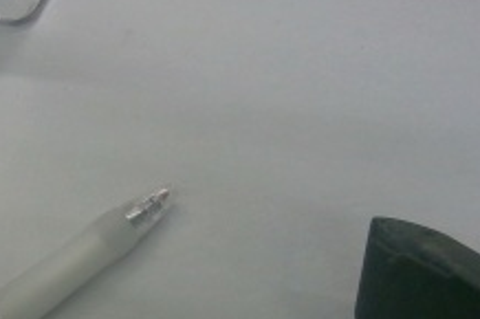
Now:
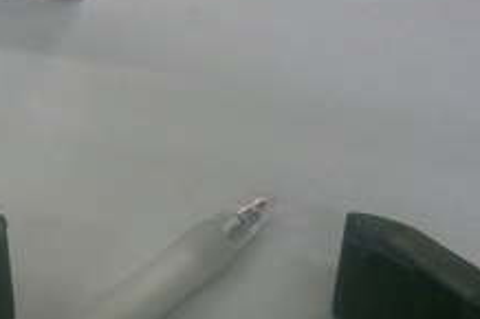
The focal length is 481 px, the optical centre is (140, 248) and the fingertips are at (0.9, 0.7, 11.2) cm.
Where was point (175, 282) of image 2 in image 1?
[84, 264]
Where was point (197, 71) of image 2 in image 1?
[125, 84]
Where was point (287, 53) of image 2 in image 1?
[203, 66]
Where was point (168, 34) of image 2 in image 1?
[104, 52]
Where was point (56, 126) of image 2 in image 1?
[4, 135]
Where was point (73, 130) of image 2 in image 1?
[18, 138]
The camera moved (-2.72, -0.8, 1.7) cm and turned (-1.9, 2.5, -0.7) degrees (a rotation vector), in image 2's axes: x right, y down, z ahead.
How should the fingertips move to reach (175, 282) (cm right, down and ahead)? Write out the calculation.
Match in image 1: (84, 264)
Lens distortion: small
Corrected for the turn = (84, 264) rotated by (1.9, -2.5, 0.7) degrees = (63, 247)
Parallax in x = 63 − 175 = -112 px
Pixels from centre = 63 − 140 = -77 px
Depth = (focal length × move right − pixels from centre × move ahead) ÷ parallax = (481 × (-2.72) − (-77) × 1.7) ÷ (-112) = (-1308.32 − (-130.9)) ÷ (-112) = -1177.42 ÷ (-112) = 10.5 cm
Right of the camera = (x − centre x) × depth ÷ focal length = (175 − 140) × 10.5 ÷ 481 = 0.8 cm
Down from the camera = (y − centre y) × depth ÷ focal length = (282 − 248) × 10.5 ÷ 481 = 0.7 cm
Offset = (right, down, depth) − fingertips = (0.8, 0.7, 10.5) − (0.9, 0.7, 11.2) = (-0.1, 0.0, -0.7) cm
Is that point where the fingertips would close? yes
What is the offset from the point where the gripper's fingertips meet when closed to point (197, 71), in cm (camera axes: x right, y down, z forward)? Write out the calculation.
Match in image 1: (125, 84)
Lens distortion: small
Corrected for the turn = (125, 84) rotated by (1.9, -2.5, 0.7) degrees = (106, 65)
Parallax in x = 106 − 197 = -91 px
Pixels from centre = 106 − 140 = -34 px
Depth = (focal length × move right − pixels from centre × move ahead) ÷ parallax = (481 × (-2.72) − (-34) × 1.7) ÷ (-91) = (-1308.32 − (-57.8)) ÷ (-91) = -1250.52 ÷ (-91) = 13.7 cm
Right of the camera = (x − centre x) × depth ÷ focal length = (197 − 140) × 13.7 ÷ 481 = 1.6 cm
Down from the camera = (y − centre y) × depth ÷ focal length = (71 − 248) × 13.7 ÷ 481 = -5.0 cm
Offset = (right, down, depth) − fingertips = (1.6, -5.0, 13.7) − (0.9, 0.7, 11.2) = (0.7, -5.7, 2.5) cm
Is that point where the fingertips would close? no
